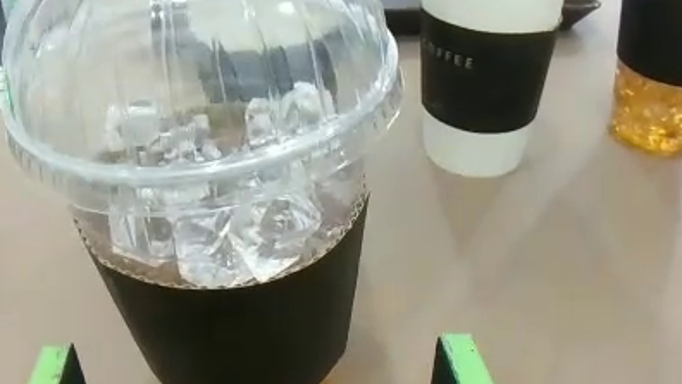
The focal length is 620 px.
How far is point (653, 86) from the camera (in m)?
0.330
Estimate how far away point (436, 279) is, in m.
0.280
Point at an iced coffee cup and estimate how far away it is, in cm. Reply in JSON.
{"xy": [204, 78], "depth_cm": 10.6}
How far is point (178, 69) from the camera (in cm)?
10.5
